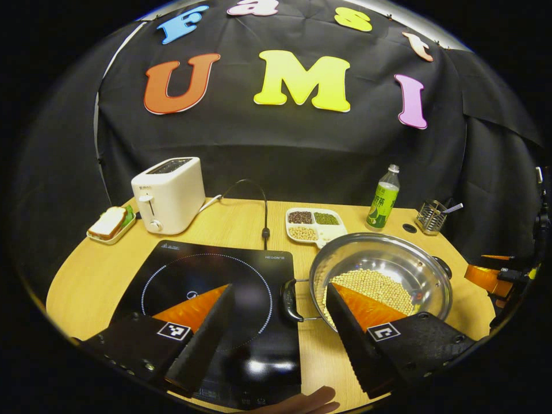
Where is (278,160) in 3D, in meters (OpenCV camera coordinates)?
(0.006, -0.183, 0.620)

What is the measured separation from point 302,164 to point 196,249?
475 mm

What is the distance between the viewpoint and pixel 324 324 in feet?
0.683

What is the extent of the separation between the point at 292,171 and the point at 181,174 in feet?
1.245

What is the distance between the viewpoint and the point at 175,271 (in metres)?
0.249

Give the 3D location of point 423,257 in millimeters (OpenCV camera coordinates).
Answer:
(291, 114, 264)

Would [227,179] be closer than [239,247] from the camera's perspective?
No

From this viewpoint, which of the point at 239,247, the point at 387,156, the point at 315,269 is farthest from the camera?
the point at 387,156

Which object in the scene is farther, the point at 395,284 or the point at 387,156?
the point at 387,156

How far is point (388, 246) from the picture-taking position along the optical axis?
1.008ft

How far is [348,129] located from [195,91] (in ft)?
1.880

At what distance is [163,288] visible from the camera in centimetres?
21.2

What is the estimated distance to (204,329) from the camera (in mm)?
74

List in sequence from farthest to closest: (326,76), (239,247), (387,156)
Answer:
(387,156)
(326,76)
(239,247)

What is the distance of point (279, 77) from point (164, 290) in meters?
0.731

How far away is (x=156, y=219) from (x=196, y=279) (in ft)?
0.699

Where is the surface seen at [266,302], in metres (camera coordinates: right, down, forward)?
(-0.015, 0.148, 0.220)

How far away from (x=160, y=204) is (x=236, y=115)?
41.8cm

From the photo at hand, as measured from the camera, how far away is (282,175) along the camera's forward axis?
64.3 cm

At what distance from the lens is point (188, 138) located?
563 mm

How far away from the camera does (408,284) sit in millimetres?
245

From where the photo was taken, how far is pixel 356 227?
460 millimetres

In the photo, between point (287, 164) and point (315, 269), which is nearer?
point (315, 269)
